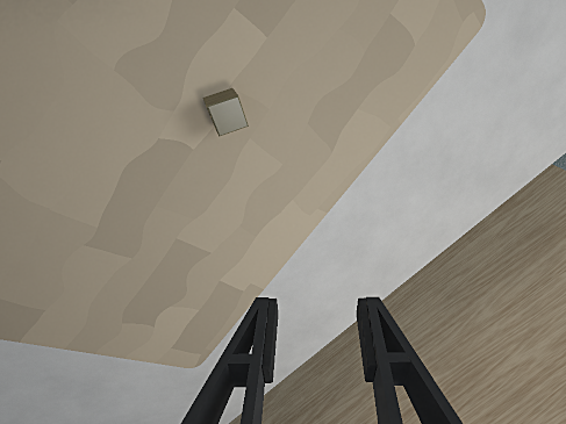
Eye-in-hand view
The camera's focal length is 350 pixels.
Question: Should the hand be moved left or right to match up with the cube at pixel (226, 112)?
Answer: left

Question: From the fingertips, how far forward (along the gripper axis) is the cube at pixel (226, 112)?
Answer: 205mm

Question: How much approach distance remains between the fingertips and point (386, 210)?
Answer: 286mm

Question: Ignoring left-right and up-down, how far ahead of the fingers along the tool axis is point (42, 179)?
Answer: 176mm

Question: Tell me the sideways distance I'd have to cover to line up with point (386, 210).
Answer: right 93mm

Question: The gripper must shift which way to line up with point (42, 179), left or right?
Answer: left

